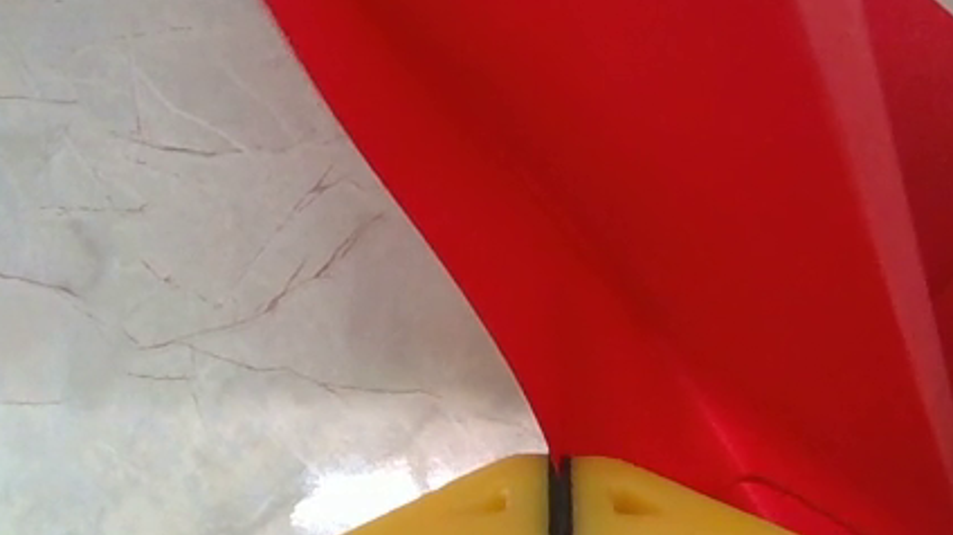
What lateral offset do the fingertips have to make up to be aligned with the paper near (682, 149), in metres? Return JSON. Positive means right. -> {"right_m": 0.015}
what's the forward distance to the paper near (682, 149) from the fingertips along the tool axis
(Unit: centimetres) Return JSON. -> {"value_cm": 3.3}
